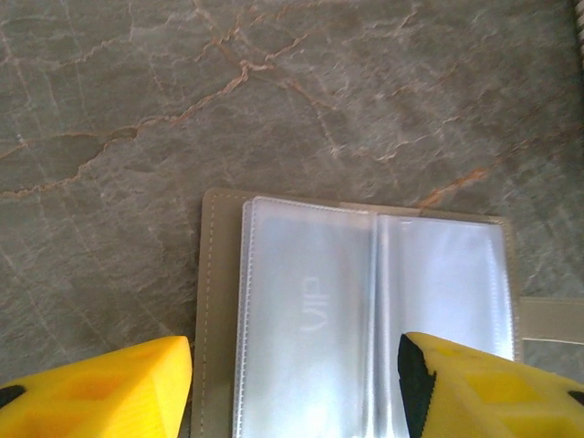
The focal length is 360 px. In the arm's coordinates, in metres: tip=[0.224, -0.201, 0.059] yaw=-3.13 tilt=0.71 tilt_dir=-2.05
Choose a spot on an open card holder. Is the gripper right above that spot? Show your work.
Open card holder: pixel (365, 301)
Spot straight below the gripper: (256, 334)
Gap right in the image ≈ 0.047 m
Gap up in the image ≈ 0.009 m
Image right, in the arm's axes = (cos(yaw), sin(yaw)) = (cos(-3.13), sin(-3.13)) = (-1.000, -0.012)
Image up, in the arm's axes = (-sin(yaw), cos(yaw)) = (0.012, -1.000)
Move = gap right · image right + gap up · image up = 0.047 · (-1.000, -0.012) + 0.009 · (0.012, -1.000) = (-0.047, -0.010) m
Goal = tip + move = (0.224, -0.201) + (-0.047, -0.010) = (0.177, -0.211) m
Length of the move = √((-0.047)² + (-0.010)²) = 0.048 m
Lined up (within 0.02 m)? 0.048 ≥ 0.02, so no
